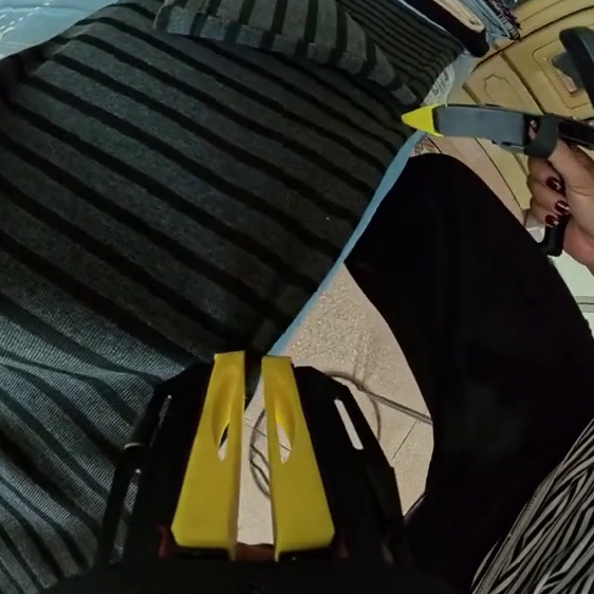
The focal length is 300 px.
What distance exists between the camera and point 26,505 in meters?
0.134

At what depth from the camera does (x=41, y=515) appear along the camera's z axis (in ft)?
0.450

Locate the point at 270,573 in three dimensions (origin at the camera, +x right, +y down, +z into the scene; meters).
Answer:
(-0.003, 0.051, 0.039)

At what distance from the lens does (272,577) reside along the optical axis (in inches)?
1.51

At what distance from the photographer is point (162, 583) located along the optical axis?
1.31 inches

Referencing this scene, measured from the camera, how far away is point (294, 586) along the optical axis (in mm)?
37

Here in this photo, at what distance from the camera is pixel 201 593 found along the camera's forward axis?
0.033 m

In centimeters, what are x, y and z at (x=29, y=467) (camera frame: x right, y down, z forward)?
(-20.8, 12.1, 14.1)

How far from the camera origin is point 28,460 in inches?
5.60

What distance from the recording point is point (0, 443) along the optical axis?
0.135 m

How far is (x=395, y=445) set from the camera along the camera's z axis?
3.694 feet
